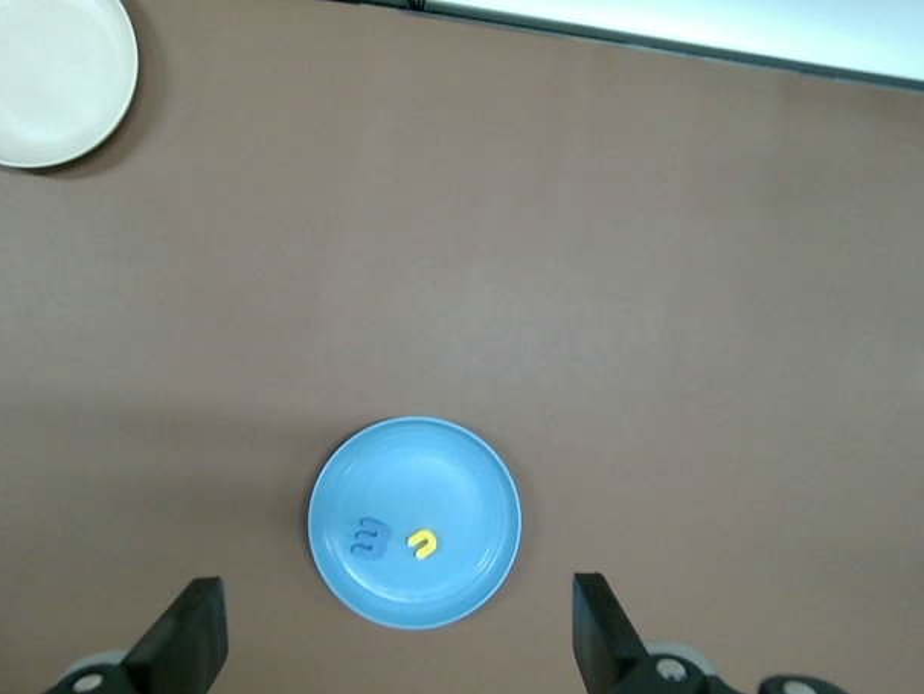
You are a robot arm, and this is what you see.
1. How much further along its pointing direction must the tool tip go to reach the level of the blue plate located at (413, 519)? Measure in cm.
38.5 cm
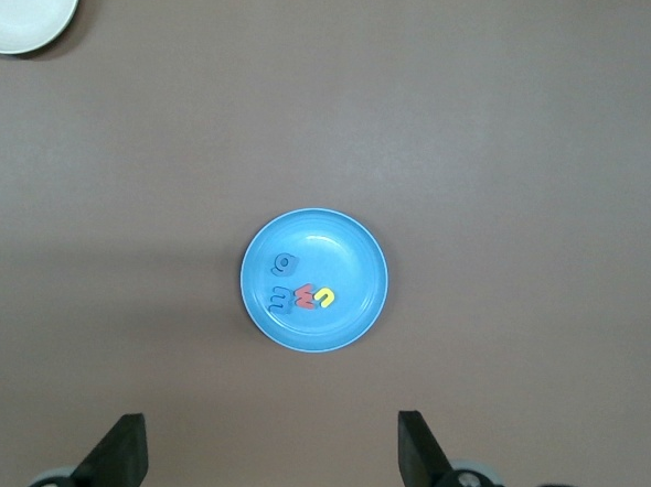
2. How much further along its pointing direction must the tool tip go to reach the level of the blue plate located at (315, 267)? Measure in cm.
42.5 cm
